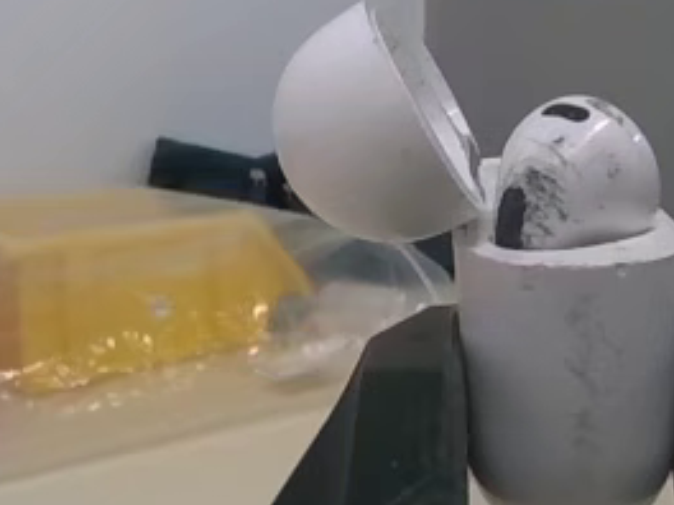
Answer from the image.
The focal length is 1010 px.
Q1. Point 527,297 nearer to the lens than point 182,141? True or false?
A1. True.

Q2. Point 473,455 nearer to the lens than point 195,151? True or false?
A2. True.

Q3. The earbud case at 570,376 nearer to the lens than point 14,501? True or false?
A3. True.

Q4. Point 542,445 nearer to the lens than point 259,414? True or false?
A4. True.

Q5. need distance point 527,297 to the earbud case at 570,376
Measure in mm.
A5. 7 mm.

